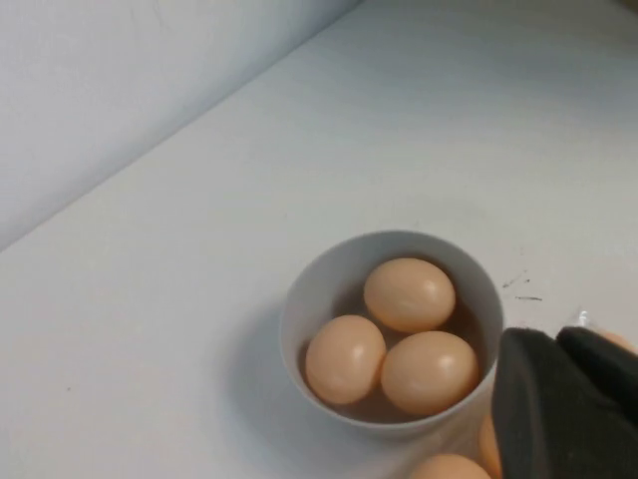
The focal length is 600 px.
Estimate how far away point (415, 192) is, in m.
0.454
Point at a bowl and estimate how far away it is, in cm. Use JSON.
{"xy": [326, 291], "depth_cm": 37.4}
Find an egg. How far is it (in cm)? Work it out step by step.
Location: (346, 351)
Edges: (333, 403), (355, 316)
Size in the image = sqrt((355 - 333)^2 + (403 - 316)^2) = 90 px
Physical size: about 5.4 cm
Distance from the camera = focal length * physical size / size in the image = 600 * 5.4 / 90 = 36.0 cm
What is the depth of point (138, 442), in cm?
38.6
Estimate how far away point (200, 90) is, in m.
0.552
